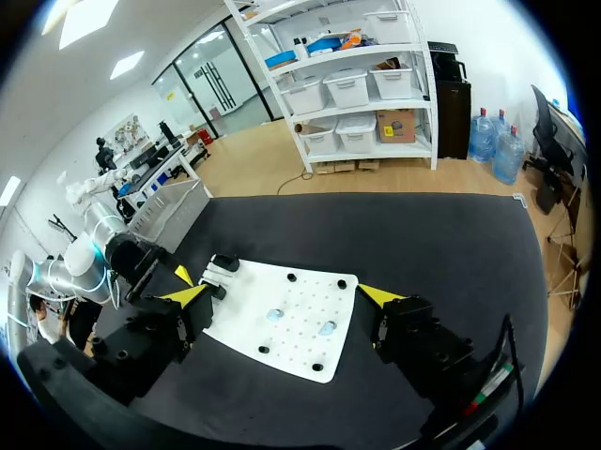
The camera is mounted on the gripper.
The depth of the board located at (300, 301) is 27.0 centimeters.
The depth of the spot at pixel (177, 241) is 49.9 centimeters.
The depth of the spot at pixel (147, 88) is 314.7 centimeters.
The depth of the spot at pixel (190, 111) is 381.2 centimeters.
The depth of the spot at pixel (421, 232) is 26.7 centimeters.
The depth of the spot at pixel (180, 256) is 46.4 centimeters.
